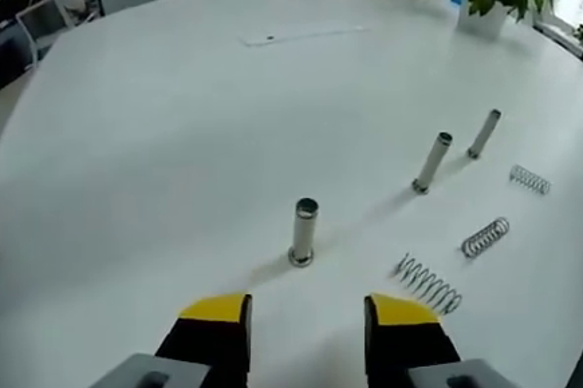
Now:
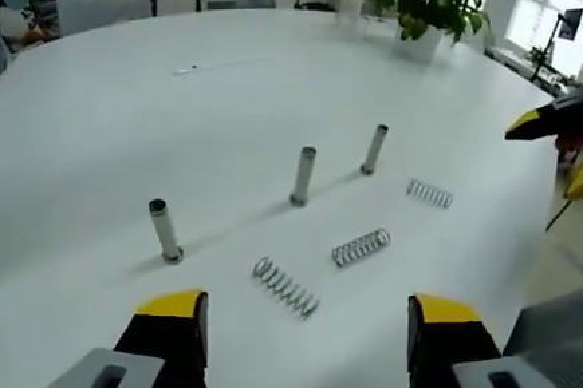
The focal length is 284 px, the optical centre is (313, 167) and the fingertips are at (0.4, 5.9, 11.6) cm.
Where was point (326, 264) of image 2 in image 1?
[456, 256]
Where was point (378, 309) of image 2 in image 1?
[507, 301]
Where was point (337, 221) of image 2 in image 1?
[458, 210]
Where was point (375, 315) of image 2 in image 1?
[506, 307]
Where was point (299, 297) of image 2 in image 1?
[441, 292]
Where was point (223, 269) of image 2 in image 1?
[359, 269]
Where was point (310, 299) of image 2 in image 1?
[451, 293]
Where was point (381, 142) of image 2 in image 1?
[493, 127]
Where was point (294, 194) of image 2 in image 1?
[418, 181]
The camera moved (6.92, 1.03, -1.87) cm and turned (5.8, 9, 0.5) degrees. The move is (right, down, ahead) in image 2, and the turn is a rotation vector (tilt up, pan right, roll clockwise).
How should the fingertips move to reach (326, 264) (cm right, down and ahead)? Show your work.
In image 1: (456, 256)
Lens distortion: too large to triangulate
Depth by eye ≈ 21.2 cm
Right of the camera ≈ 1.0 cm
Down from the camera ≈ 7.6 cm
From the fingertips = (right, down, depth) - fingertips = (1.0, 7.6, 21.2) - (0.4, 5.9, 11.6) = (0.6, 1.7, 9.6) cm
Between the fingers? no
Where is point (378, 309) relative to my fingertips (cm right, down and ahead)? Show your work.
In image 1: (507, 301)
Lens distortion: too large to triangulate
Depth by eye ≈ 18.7 cm
Right of the camera ≈ 4.8 cm
Down from the camera ≈ 10.5 cm
From the fingertips = (right, down, depth) - fingertips = (4.8, 10.5, 18.7) - (0.4, 5.9, 11.6) = (4.4, 4.6, 7.1) cm
Between the fingers? no
